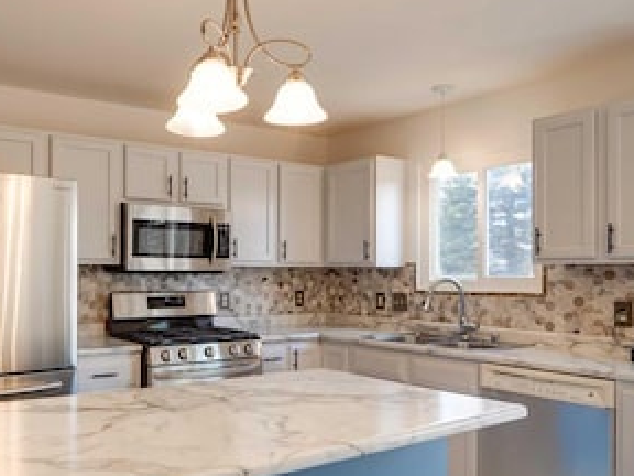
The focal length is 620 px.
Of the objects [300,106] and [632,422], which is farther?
[632,422]

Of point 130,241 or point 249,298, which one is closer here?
point 130,241

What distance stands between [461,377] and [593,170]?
119cm

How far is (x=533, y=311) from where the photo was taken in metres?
3.78

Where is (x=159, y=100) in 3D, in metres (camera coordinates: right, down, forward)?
(-1.04, -0.89, 3.93)

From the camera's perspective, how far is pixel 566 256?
3.31 meters

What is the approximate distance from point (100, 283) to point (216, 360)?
943mm

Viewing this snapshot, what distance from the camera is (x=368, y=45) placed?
3134 mm

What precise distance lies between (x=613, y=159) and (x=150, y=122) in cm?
272

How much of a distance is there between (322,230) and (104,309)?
1741 millimetres

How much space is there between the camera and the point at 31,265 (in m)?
2.71

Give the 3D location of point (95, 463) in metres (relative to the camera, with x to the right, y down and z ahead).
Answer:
(-0.46, 0.47, 1.20)

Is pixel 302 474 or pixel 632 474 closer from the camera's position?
pixel 302 474

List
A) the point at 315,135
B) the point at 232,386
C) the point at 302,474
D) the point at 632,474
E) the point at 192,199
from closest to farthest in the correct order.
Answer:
the point at 302,474
the point at 232,386
the point at 632,474
the point at 192,199
the point at 315,135

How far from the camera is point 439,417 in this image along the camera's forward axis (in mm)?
1710

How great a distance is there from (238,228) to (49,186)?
1.56 metres

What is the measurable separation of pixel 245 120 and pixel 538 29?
2144mm

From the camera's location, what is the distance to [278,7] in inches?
104

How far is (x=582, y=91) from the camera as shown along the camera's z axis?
3.62m

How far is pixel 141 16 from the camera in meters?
2.65

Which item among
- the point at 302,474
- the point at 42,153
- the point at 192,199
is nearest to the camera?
the point at 302,474

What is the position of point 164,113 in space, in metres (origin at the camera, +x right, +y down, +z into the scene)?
(-1.08, -0.85, 4.18)

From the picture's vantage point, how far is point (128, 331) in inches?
147
